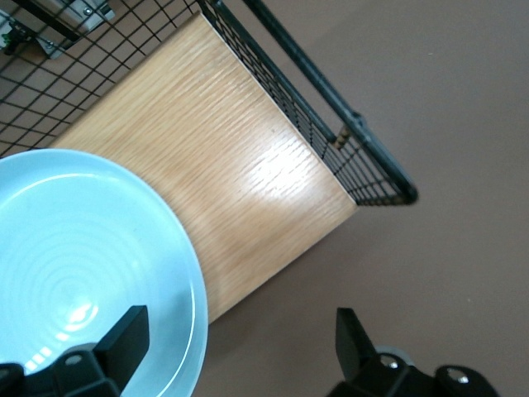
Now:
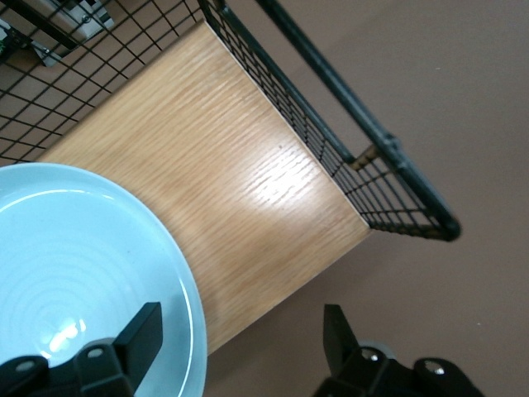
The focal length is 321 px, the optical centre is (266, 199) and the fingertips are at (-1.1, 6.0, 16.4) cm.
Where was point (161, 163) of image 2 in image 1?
[163, 147]
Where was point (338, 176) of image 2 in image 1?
[326, 157]
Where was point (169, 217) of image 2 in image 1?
[172, 197]
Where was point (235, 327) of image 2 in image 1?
[234, 297]
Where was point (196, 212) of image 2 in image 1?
[196, 192]
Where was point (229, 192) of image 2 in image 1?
[226, 173]
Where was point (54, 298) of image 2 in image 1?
[68, 273]
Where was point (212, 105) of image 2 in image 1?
[209, 93]
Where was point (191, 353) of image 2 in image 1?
[193, 324]
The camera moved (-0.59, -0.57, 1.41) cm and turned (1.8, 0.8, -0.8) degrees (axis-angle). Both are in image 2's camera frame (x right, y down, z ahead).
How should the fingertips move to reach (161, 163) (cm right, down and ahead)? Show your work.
In image 1: (163, 147)
Lens distortion: small
Corrected for the turn = (163, 147) rotated by (-1.8, -0.8, 0.8) degrees = (159, 156)
Parallax in y = 156 - 163 = -7 px, too small to triangulate
Depth ≈ 18.1 cm
Right of the camera = (x - centre x) × depth / focal length = (161 - 266) × 18.1 / 321 = -5.9 cm
Down from the camera = (y - centre y) × depth / focal length = (163 - 199) × 18.1 / 321 = -2.0 cm
Offset = (right, down, depth) - fingertips = (-5.9, -2.0, 18.1) - (-1.1, 6.0, 16.4) = (-4.8, -8.0, 1.7) cm
If I closed now, would that point be between the fingertips? no
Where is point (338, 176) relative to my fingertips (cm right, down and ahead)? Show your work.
In image 1: (326, 157)
Lens distortion: small
Corrected for the turn = (326, 157) rotated by (-1.8, -0.8, 0.8) degrees = (322, 168)
Parallax in x = 322 - 338 = -16 px
Pixels from centre = 322 - 266 = 56 px
Depth = (focal length × move right - pixels from centre × move ahead) / parallax = (321 × (-0.59) - 56 × 1.41) / (-16) = (-189.39 - 78.96) / (-16) = -268.35 / (-16) = 16.8 cm
Right of the camera = (x - centre x) × depth / focal length = (338 - 266) × 16.8 / 321 = 3.8 cm
Down from the camera = (y - centre y) × depth / focal length = (176 - 199) × 16.8 / 321 = -1.2 cm
Offset = (right, down, depth) - fingertips = (3.8, -1.2, 16.8) - (-1.1, 6.0, 16.4) = (4.9, -7.2, 0.4) cm
If I closed now, would that point be between the fingertips? no
